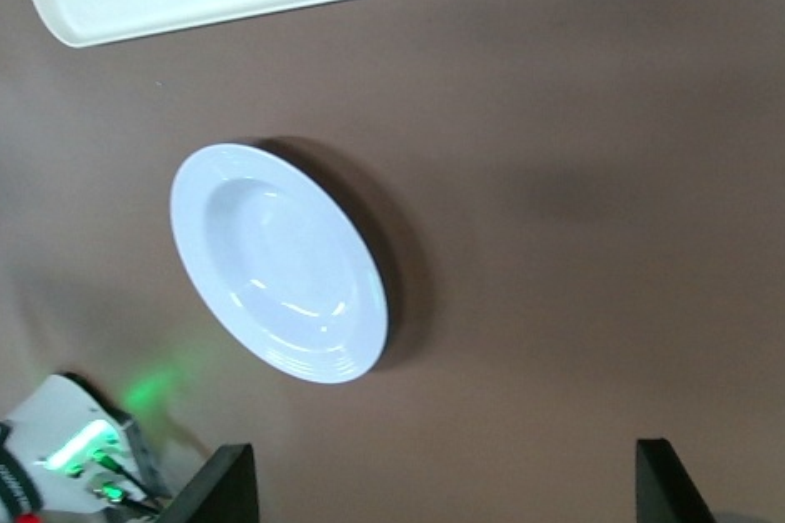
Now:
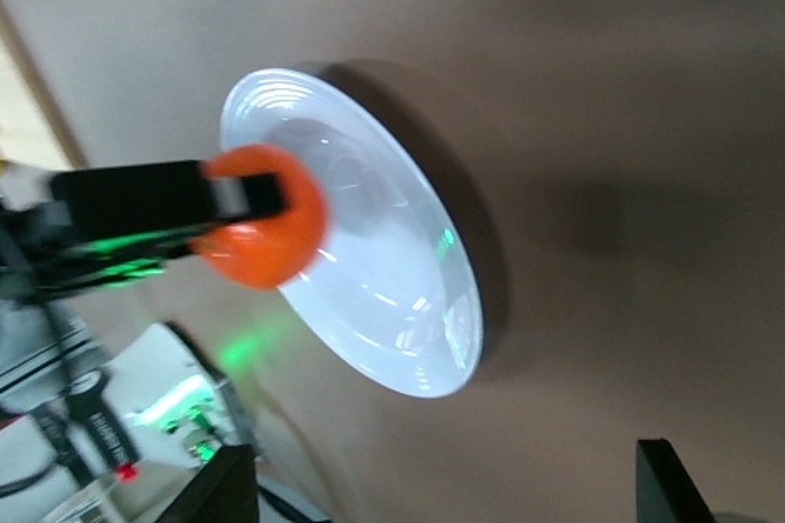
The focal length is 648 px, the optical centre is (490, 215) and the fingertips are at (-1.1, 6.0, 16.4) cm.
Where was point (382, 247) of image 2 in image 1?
[302, 270]
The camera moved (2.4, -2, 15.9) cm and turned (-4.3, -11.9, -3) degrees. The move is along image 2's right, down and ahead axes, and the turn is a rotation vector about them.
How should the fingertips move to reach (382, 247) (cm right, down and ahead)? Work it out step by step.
Match in image 1: (302, 270)
Lens distortion: small
Without the rotation = (302, 270) rotated by (4.3, 11.9, 3) degrees = (441, 214)
Shift in x = 441 - 382 = 59 px
Pixels from centre = 441 - 490 = -49 px
Depth = (focal length * move right - pixels from centre * move ahead) / shift = (648 * 2.4 - (-49) * 15.9) / 59 = (1555.2 - (-779.1)) / 59 = 2334.3 / 59 = 39.6 cm
Right of the camera = (x - centre x) * depth / focal length = (382 - 490) * 39.6 / 648 = -6.6 cm
Down from the camera = (y - centre y) * depth / focal length = (247 - 215) * 39.6 / 648 = 2.0 cm
Offset = (right, down, depth) - fingertips = (-6.6, 2.0, 39.6) - (-1.1, 6.0, 16.4) = (-5.5, -4.0, 23.2) cm
Would closing now pinch that exact spot? no
